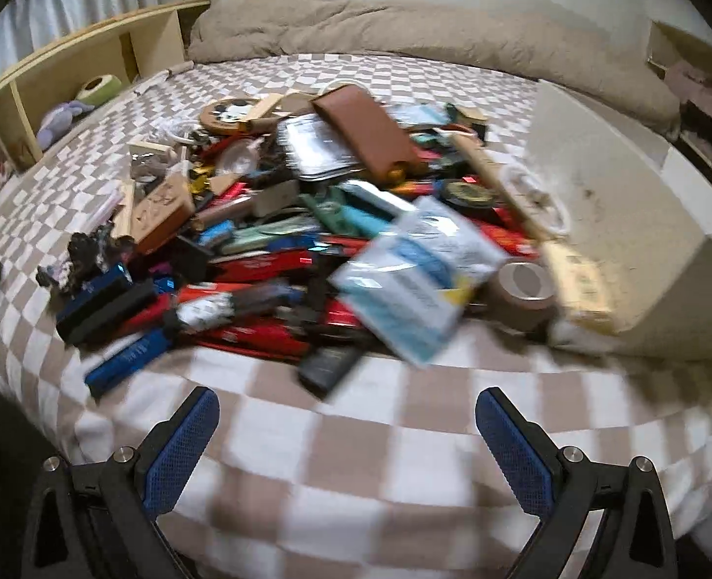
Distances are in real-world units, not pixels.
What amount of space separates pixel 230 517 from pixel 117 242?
0.675 feet

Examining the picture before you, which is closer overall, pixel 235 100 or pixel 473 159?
pixel 473 159

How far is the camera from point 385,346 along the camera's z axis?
0.539 feet

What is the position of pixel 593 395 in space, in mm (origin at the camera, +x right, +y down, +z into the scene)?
(148, 64, 136)

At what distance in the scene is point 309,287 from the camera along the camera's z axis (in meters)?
0.17

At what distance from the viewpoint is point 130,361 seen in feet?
0.48

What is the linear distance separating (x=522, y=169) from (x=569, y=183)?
51mm

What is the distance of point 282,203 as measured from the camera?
9.03 inches

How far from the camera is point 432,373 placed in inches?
6.09

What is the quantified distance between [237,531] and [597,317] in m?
0.23

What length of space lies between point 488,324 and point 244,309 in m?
0.14

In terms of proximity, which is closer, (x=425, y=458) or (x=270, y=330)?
(x=425, y=458)

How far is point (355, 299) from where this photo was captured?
0.16 metres

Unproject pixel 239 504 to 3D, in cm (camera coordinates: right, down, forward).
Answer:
(-5.5, 10.0, 10.8)

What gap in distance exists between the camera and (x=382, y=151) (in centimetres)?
21.6

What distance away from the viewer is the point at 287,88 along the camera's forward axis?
500 millimetres

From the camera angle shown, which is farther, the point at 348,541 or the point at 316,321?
the point at 316,321

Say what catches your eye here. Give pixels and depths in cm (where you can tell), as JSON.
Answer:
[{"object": "tape roll", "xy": [523, 289], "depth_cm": 15.4}, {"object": "blue-and-white sachet", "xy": [415, 279], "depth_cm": 16.1}, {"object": "brown leather case", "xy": [366, 132], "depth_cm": 21.6}, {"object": "white container", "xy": [611, 225]}]
